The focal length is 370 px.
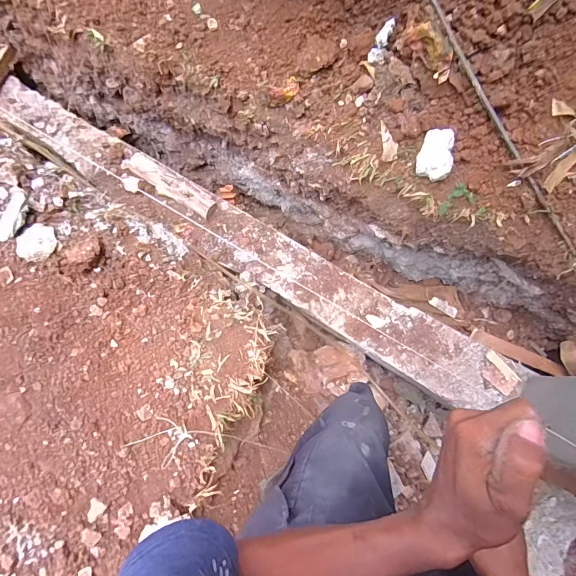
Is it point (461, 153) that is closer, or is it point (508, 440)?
point (508, 440)

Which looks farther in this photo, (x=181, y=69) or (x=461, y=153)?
(x=181, y=69)

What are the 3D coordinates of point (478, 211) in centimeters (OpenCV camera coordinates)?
(39.0, -15.6, 76.0)

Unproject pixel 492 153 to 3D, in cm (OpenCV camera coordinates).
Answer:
(40.8, -26.8, 73.7)

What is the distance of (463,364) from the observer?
0.92 m

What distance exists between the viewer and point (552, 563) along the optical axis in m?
0.81

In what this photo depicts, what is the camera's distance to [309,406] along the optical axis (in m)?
1.00

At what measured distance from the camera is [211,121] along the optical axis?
0.98 metres

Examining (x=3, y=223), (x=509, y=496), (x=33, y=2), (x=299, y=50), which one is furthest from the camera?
(x=33, y=2)

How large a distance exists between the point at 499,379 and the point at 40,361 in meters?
0.99

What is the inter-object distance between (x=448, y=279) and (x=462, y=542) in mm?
941

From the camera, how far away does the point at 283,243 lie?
3.376ft

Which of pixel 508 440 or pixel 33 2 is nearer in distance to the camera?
pixel 508 440

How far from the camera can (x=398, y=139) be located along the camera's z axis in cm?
79.4

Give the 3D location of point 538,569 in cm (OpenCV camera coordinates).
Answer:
(54.7, 61.3, 81.4)

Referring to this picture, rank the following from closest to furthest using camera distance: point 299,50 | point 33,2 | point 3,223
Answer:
1. point 3,223
2. point 299,50
3. point 33,2

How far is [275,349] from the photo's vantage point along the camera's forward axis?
1011mm

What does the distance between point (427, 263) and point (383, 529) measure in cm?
89.4

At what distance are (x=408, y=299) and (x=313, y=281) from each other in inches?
13.34

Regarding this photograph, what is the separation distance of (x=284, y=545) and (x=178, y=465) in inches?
20.42

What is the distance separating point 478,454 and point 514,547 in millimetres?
301

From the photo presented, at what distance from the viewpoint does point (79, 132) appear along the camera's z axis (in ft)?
3.68

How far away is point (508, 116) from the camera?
0.71 metres
